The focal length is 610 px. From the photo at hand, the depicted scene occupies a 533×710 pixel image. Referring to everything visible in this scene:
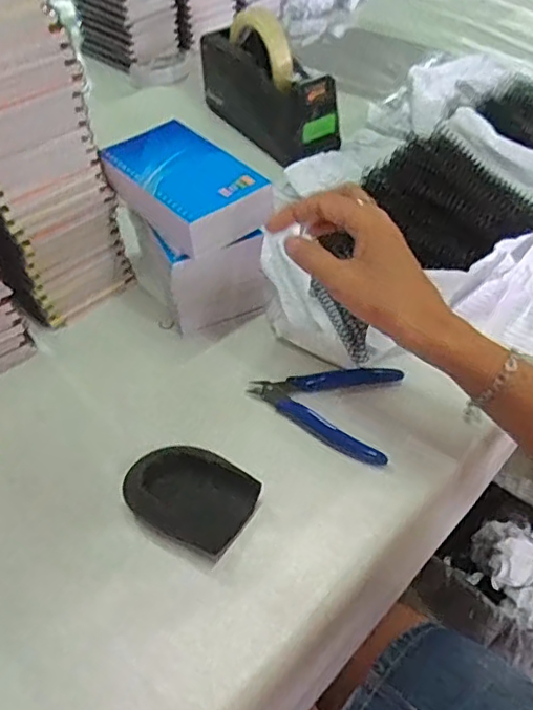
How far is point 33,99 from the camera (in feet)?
1.410

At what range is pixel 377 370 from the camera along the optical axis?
0.500 meters

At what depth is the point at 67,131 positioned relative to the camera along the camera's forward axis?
460 millimetres

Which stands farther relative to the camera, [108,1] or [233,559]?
[108,1]

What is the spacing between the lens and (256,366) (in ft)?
1.713

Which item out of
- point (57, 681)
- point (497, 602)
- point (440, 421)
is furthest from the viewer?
point (497, 602)

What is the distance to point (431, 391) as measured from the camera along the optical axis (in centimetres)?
49.1

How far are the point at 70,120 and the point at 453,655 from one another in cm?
54.7

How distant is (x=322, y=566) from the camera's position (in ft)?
1.327

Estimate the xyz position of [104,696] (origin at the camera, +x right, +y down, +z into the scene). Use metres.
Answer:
(-0.095, 0.201, 0.353)

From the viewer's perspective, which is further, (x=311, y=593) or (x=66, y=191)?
(x=66, y=191)

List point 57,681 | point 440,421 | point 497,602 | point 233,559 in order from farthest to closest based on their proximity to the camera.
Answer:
1. point 497,602
2. point 440,421
3. point 233,559
4. point 57,681

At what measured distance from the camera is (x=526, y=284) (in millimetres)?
525

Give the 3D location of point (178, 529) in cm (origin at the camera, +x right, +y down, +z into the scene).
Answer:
(-6.0, 11.8, 41.0)

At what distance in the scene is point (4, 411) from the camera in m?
0.483

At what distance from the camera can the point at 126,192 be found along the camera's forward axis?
49.6 centimetres

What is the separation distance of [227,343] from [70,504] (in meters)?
0.187

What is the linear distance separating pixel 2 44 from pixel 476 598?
2.754 feet

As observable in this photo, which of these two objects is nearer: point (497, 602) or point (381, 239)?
point (381, 239)

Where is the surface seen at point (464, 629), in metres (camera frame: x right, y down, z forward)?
(0.269, 0.374, 0.820)

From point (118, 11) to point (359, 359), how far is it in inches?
23.32

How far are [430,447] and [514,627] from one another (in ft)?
1.664

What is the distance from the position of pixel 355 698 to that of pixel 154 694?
23.7 centimetres
